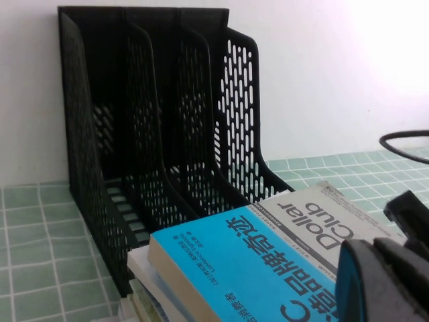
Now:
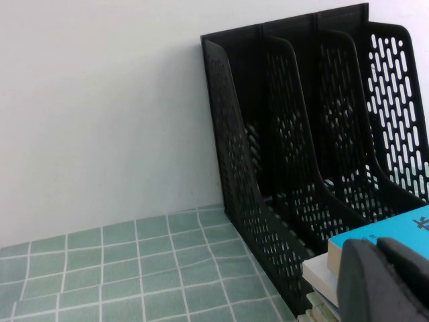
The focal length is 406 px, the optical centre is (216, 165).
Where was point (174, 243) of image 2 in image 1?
[7, 219]
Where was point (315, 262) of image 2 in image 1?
[138, 253]
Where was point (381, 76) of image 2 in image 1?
[231, 80]
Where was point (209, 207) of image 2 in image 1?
[52, 184]
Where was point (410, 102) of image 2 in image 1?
[251, 108]
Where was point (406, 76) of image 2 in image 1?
[250, 85]
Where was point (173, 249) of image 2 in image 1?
[6, 226]
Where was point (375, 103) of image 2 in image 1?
[224, 103]
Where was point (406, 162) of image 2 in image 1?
[242, 159]
